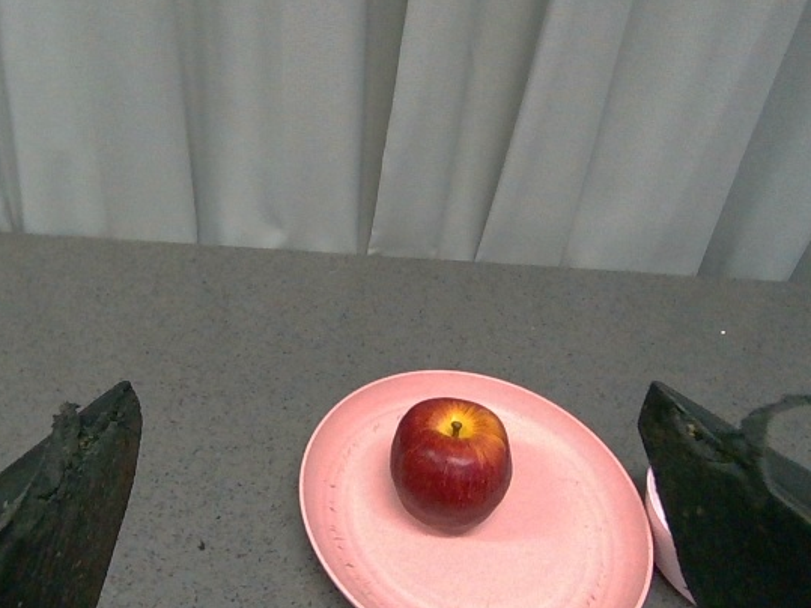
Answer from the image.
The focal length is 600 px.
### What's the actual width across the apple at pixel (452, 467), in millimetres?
I'd say 73 millimetres.

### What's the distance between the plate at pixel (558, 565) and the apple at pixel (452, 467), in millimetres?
Best guess: 103 millimetres.

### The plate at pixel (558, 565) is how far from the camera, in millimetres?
Close to 378 millimetres.

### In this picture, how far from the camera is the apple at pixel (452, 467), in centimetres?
Its depth is about 35.5 centimetres.

